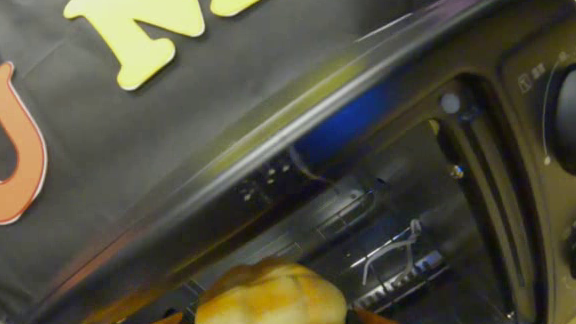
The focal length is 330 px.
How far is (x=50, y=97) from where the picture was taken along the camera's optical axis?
0.462 meters

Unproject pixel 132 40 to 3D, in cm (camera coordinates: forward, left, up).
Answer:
(46.9, 25.2, 24.1)

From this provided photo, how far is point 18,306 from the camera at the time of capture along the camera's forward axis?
18.48 inches

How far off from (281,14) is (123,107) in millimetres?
298

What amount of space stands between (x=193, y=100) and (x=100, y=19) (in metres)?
0.276

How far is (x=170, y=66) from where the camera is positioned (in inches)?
18.46

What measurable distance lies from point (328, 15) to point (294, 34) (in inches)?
2.68

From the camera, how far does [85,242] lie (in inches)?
18.34

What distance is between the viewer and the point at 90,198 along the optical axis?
466mm

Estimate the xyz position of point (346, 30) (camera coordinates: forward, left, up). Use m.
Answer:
(0.469, -0.092, 0.237)

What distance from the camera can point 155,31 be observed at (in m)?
0.469

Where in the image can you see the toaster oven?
(322, 125)

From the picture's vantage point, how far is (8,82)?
1.480 ft

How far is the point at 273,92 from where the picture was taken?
468 millimetres

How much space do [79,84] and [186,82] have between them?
0.657 feet
